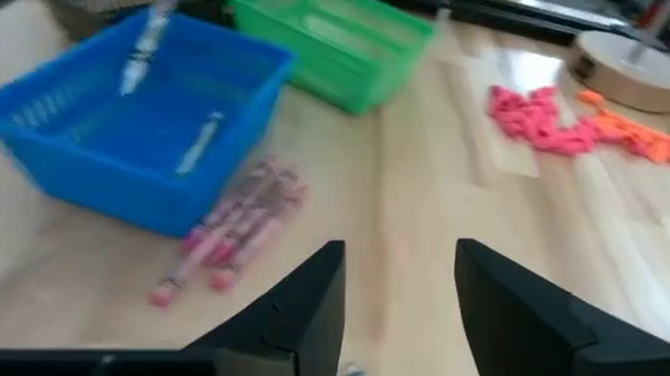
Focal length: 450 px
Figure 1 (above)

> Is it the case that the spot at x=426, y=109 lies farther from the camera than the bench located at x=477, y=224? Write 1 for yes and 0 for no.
1
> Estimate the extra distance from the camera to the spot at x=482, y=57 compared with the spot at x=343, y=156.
17.5 centimeters
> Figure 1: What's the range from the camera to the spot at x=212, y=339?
6.3 centimeters
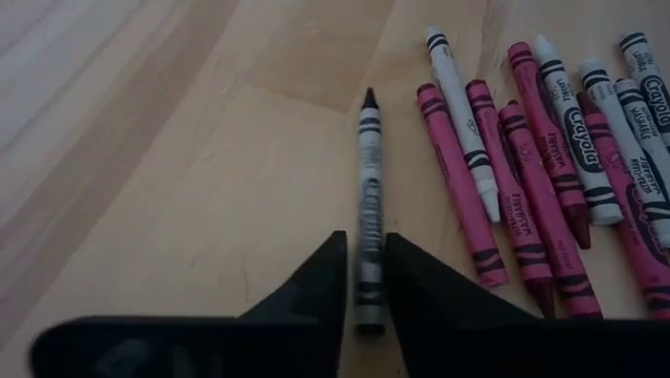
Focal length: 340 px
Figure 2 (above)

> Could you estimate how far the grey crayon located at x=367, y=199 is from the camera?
9.9 centimeters
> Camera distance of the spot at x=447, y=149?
10.4 centimeters
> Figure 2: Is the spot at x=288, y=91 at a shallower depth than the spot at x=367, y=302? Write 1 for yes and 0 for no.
0
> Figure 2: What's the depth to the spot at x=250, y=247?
9.4 centimeters
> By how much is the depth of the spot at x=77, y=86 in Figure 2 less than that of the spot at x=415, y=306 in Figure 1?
13.1 centimeters
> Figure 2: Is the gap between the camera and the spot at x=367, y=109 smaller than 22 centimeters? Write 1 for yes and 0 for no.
1
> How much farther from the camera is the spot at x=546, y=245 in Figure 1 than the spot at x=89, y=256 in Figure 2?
20.6 centimeters
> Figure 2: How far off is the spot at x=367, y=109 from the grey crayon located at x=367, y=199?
3.1 centimeters
